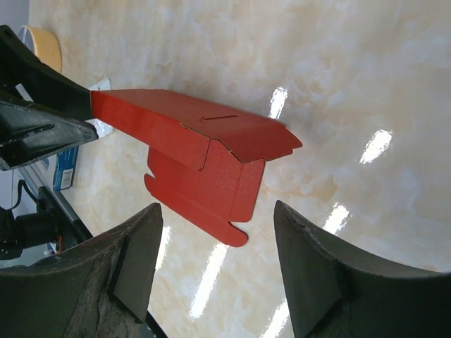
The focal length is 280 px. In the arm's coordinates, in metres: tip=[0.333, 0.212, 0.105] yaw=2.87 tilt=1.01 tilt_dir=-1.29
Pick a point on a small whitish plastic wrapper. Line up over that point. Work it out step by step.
Small whitish plastic wrapper: at (103, 84)
Where the gripper would land: (292, 191)
Error right in the image ~ -0.288 m
Error up in the image ~ 0.125 m
Image right, in the arm's axes = (cos(yaw), sin(yaw)) = (cos(2.87), sin(2.87)) = (-0.963, 0.268)
Image up, in the arm's axes = (-sin(yaw), cos(yaw)) = (-0.268, -0.963)
Move = error right * image right + error up * image up = -0.288 * (-0.963, 0.268) + 0.125 * (-0.268, -0.963) = (0.244, -0.198) m
New position = tip + move = (0.333, 0.212) + (0.244, -0.198) = (0.577, 0.014) m
Distance to move = sqrt(0.244**2 + (-0.198)**2) = 0.314 m
Lined up to begin with (within 0.02 m)? 0.314 >= 0.02, so no
